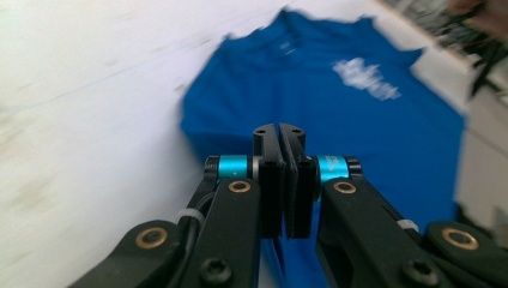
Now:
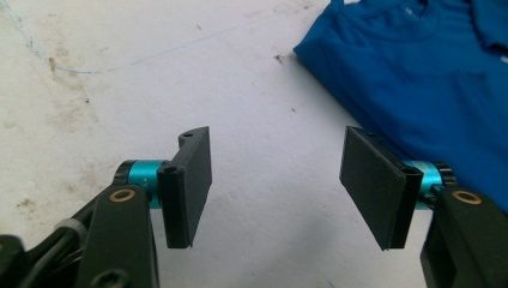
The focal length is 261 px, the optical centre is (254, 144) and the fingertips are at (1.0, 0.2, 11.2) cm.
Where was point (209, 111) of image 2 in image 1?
[119, 137]
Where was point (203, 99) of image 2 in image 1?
[114, 127]
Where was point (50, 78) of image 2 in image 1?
out of view
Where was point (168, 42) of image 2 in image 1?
[83, 78]
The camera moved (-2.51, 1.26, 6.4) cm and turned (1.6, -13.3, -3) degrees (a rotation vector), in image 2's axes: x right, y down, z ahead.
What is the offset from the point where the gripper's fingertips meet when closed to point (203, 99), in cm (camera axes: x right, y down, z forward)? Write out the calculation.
Match in image 1: (114, 127)
Lens distortion: small
With the camera's turn undone = (114, 127) rotated by (-1.6, 13.3, 3) degrees = (185, 130)
Shift in y = 130 - 99 = 31 px
Pixels from centre = 130 - 144 = -14 px
Depth = (focal length × move down - pixels from centre × move ahead) / shift = (261 × 1.26 - (-14) × 6.4) / 31 = (328.86 - (-89.6)) / 31 = 418.46 / 31 = 13.5 cm
Right of the camera = (x - centre x) × depth / focal length = (203 - 254) × 13.5 / 261 = -2.6 cm
Down from the camera = (y - centre y) × depth / focal length = (99 - 144) × 13.5 / 261 = -2.3 cm
Offset = (right, down, depth) - fingertips = (-2.6, -2.3, 13.5) - (1.0, 0.2, 11.2) = (-3.6, -2.5, 2.3) cm
If I closed now, would that point be between the fingertips? no
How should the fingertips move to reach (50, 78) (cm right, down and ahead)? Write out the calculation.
Match in image 1: out of view, so can't triangulate
Depth ≈ 13.1 cm
Right of the camera = (x - centre x) × depth / focal length = (50 - 254) × 13.1 / 261 = -10.2 cm
Down from the camera = (y - centre y) × depth / focal length = (78 - 144) × 13.1 / 261 = -3.3 cm
Offset = (right, down, depth) - fingertips = (-10.2, -3.3, 13.1) - (1.0, 0.2, 11.2) = (-11.2, -3.5, 1.9) cm
If I closed now, would that point be between the fingertips? no
